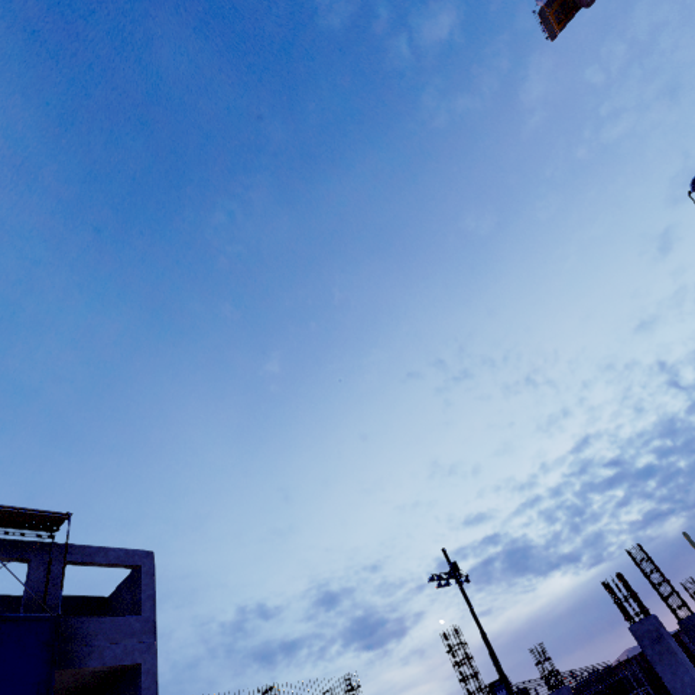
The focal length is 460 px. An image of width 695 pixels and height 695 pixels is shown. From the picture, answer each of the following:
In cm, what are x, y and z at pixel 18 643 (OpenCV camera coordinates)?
(-977, 902, 1393)

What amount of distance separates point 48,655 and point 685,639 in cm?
4067

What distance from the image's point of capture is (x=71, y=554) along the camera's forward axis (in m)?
18.6

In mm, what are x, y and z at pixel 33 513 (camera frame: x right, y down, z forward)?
(-11412, 6326, 17600)

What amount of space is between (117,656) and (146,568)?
3.73m

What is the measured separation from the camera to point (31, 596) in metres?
16.7

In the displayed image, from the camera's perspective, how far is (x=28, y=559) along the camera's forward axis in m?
17.6

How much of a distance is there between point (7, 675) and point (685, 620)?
65.6 feet

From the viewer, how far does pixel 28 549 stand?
58.1 feet

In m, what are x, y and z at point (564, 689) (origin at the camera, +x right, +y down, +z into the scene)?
(7.38, 11.67, 13.88)

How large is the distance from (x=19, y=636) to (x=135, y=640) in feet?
15.1

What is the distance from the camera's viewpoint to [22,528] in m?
17.9

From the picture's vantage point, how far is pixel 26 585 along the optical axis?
665 inches

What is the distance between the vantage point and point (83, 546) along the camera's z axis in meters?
19.1

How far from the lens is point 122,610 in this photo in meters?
20.5

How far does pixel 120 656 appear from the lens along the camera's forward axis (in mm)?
16782
